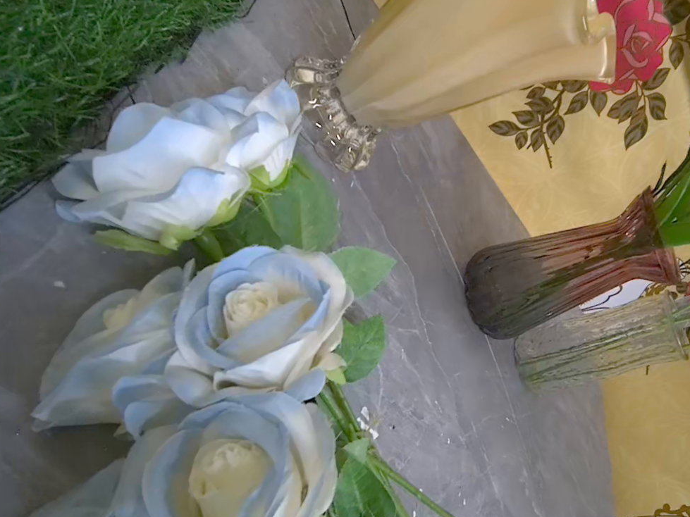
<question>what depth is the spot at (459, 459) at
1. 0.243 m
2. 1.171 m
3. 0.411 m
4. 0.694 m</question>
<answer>3.</answer>
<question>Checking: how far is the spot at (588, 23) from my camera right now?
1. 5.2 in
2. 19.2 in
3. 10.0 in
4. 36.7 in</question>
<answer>3.</answer>
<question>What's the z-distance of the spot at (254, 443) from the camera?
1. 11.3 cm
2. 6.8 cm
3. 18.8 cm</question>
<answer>3.</answer>
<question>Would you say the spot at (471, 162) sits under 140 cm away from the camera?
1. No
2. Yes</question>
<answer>2.</answer>
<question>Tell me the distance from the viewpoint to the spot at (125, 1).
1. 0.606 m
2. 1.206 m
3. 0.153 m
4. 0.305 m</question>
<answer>4.</answer>
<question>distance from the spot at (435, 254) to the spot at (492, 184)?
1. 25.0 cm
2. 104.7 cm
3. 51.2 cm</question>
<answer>1.</answer>
